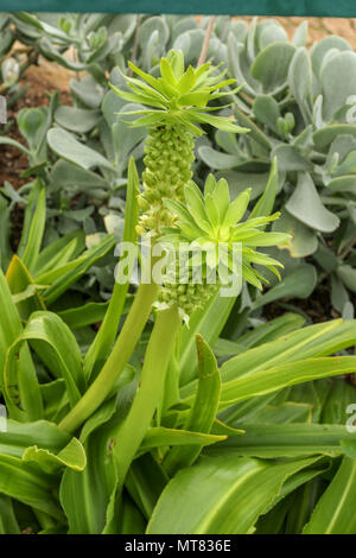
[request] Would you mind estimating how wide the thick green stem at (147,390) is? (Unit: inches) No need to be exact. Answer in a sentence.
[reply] I'd say 1 inch.
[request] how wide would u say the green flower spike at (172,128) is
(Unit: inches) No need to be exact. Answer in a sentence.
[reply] My estimate is 6 inches.
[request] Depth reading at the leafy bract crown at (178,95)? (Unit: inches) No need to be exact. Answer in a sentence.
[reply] That's 37 inches.
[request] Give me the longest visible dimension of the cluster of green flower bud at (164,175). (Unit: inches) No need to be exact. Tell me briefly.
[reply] around 5 inches
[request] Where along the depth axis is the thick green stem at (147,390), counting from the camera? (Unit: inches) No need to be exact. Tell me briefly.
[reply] About 43 inches.
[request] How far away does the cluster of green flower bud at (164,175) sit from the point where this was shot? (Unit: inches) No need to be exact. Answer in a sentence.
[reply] It's 39 inches away.
